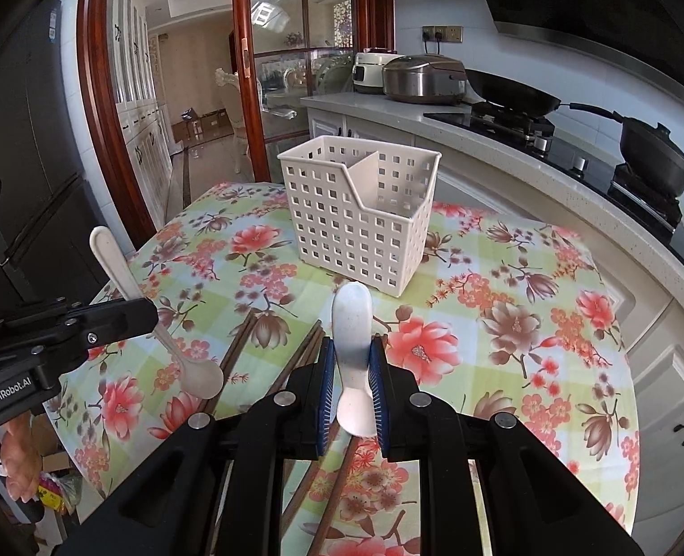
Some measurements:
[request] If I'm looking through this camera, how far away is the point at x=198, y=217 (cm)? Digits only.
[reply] 48.6
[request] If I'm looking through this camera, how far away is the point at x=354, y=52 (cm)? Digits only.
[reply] 123.1
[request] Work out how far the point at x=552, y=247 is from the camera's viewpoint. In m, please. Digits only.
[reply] 0.368
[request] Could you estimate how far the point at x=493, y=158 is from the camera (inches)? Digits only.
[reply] 18.6
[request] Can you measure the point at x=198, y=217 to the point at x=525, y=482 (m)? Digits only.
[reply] 0.576
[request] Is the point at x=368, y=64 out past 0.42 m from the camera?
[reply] yes
